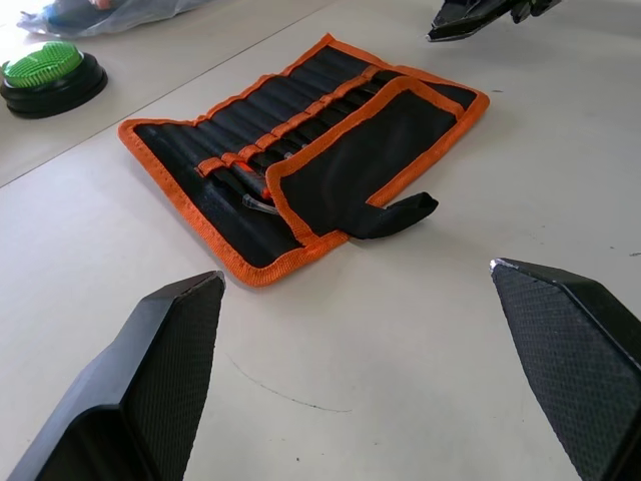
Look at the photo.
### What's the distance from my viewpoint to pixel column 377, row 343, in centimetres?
About 17 cm.

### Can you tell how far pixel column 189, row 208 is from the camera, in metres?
About 0.23 m.

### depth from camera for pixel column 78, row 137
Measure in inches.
About 11 in.

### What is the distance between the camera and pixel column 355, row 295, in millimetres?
About 185 mm.

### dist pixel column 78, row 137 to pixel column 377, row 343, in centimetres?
About 27 cm.

